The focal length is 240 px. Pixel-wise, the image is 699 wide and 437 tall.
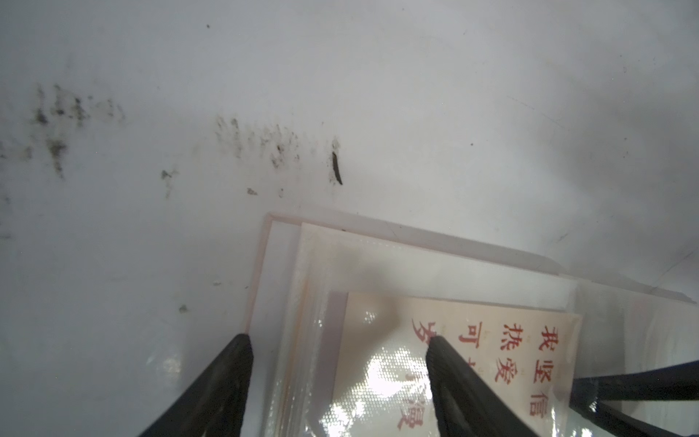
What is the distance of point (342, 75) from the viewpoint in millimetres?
114

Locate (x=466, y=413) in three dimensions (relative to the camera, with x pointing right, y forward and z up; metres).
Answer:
(0.034, 0.069, -0.053)

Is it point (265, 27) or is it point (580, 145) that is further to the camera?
point (580, 145)

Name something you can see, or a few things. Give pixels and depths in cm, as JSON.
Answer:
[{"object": "album", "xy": [451, 280], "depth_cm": 12.2}]

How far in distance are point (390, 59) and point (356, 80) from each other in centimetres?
2.2

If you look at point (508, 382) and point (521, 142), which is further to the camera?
point (521, 142)

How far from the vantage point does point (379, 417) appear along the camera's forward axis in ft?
0.350

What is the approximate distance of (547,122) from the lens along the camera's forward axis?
158mm

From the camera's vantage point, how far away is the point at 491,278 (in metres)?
0.129

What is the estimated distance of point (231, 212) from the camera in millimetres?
99

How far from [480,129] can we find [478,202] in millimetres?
39

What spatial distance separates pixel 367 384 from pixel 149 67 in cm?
14.6

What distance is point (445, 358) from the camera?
0.268 feet

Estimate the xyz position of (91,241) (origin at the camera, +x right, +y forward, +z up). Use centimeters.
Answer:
(-8.8, 8.5, -0.9)

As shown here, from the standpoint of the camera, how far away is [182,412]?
6.1 cm

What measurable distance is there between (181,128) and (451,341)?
0.474ft

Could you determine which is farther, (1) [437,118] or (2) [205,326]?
(1) [437,118]

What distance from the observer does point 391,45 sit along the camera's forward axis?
4.84 inches
